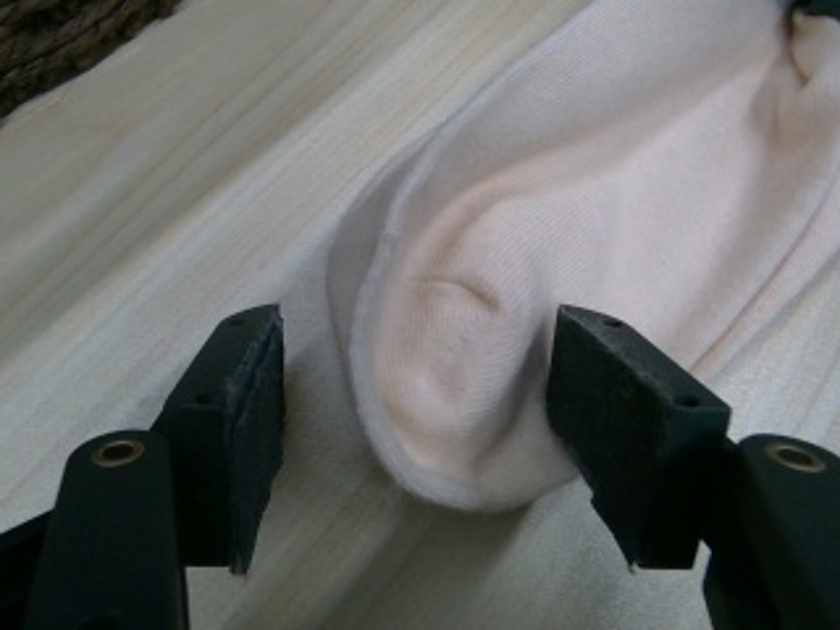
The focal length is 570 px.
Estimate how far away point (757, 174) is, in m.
0.12
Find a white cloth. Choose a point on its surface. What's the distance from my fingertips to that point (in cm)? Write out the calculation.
Where the fingertips would meet: at (415, 353), depth ≈ 11.4 cm
White cloth: at (660, 174), depth ≈ 11.5 cm
Forward = object depth - fingertip depth = 11.5 - 11.4 = 0.1 cm
Right of the fingertips ≈ 5.0 cm
Down from the fingertips ≈ -3.6 cm
Straight-line distance = √(forward² + right² + down²) = √(0.1² + 5.0² + (-3.6)²) = 6.2 cm
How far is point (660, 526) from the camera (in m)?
0.07
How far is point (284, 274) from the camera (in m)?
0.12
